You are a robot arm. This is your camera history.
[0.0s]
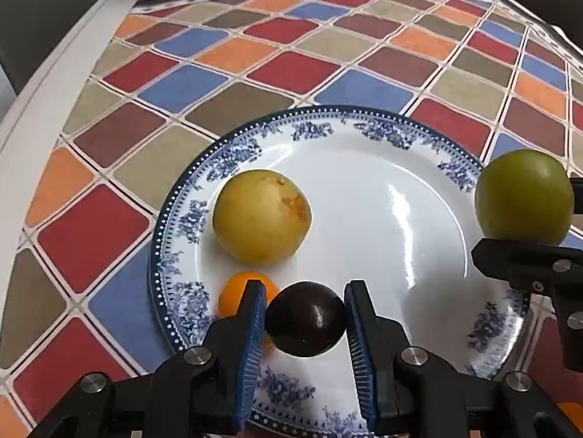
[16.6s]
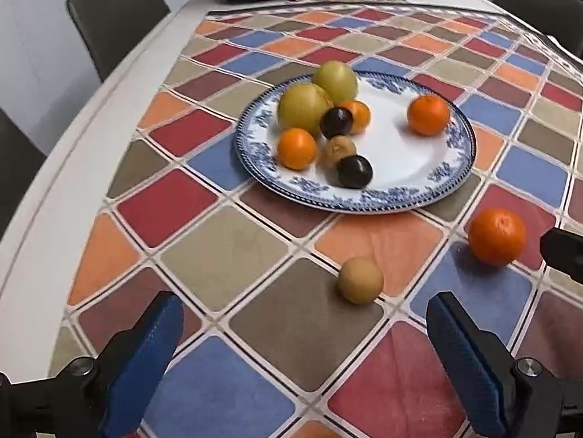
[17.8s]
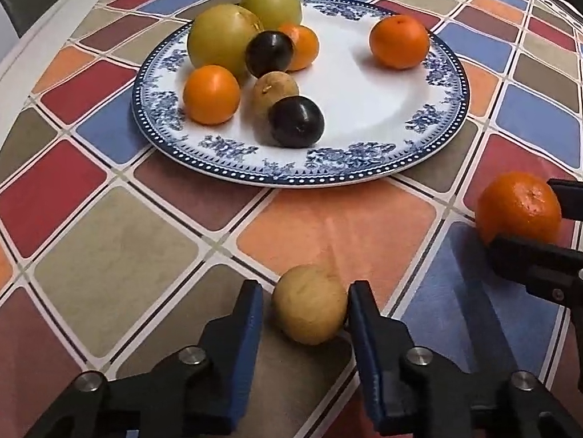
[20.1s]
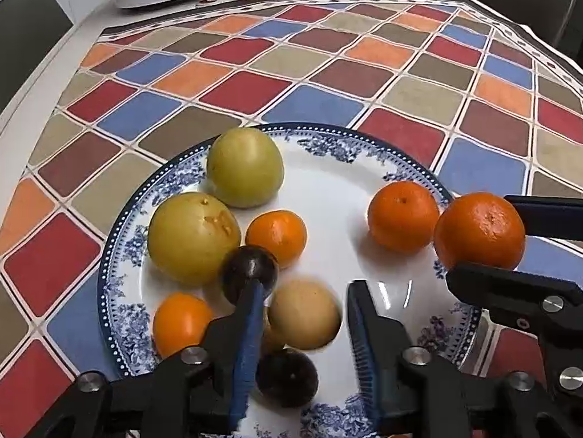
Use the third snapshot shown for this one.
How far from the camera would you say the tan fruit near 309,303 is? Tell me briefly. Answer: Approximately 10.7 cm.
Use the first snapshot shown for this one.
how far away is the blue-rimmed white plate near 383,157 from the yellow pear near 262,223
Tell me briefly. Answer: ~11.3 cm
